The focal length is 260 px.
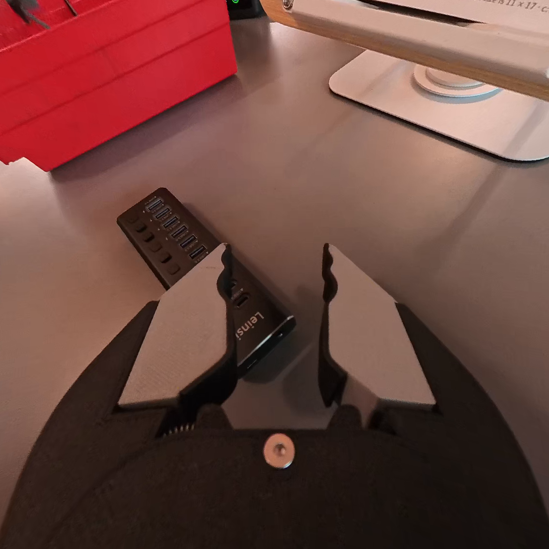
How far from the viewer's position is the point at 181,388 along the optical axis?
6.5 cm

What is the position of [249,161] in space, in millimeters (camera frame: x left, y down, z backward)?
(25, -113, -260)

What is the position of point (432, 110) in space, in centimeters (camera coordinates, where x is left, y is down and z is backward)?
(-14.9, -15.5, -24.3)

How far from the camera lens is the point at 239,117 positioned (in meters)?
0.297

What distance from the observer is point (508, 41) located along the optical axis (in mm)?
126

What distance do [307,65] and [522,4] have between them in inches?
9.73

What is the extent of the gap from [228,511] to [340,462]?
0.068 feet

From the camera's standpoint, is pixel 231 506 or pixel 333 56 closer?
pixel 231 506

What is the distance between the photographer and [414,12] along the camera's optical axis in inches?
6.25

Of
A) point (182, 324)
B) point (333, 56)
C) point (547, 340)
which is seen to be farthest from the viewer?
point (333, 56)

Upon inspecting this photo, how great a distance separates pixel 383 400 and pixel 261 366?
11.4cm

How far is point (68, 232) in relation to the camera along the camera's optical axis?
25.7 centimetres

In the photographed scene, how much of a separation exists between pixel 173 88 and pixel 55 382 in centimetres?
32.4

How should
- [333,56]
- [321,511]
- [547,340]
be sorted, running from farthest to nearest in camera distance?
[333,56]
[547,340]
[321,511]

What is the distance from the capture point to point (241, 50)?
14.64 inches

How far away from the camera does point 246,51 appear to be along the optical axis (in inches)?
14.46

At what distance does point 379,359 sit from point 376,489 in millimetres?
32

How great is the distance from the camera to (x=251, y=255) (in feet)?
0.682

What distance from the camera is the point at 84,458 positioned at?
53mm

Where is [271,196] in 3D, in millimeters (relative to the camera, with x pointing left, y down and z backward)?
(3, -70, -233)

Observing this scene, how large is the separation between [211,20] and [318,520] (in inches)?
15.80

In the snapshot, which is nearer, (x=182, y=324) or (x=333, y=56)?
(x=182, y=324)

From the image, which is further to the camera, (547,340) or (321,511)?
(547,340)
